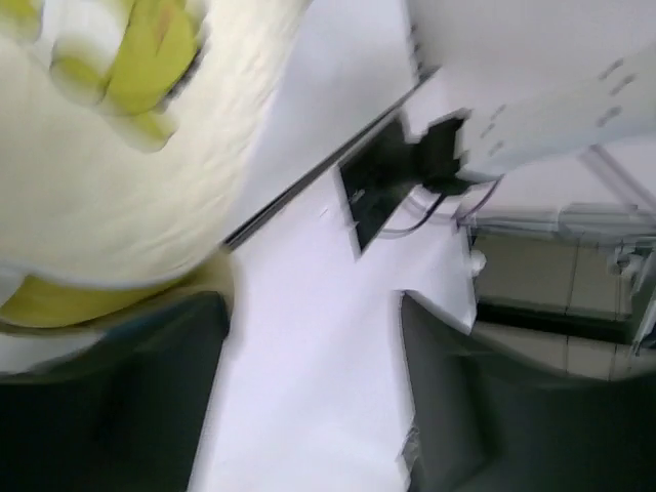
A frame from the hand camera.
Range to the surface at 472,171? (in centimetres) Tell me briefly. Roughly 42.7 cm.
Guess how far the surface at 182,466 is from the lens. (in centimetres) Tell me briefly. The camera is 10.4 cm from the surface at 182,466.
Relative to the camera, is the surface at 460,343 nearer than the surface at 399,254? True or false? true
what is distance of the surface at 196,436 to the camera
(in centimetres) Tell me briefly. 11.3 cm from the camera.
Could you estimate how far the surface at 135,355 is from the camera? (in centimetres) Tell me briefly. It's about 8.2 cm away.
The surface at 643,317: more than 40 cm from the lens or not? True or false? true
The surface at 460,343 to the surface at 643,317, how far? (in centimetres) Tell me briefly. That's roughly 79.8 cm.
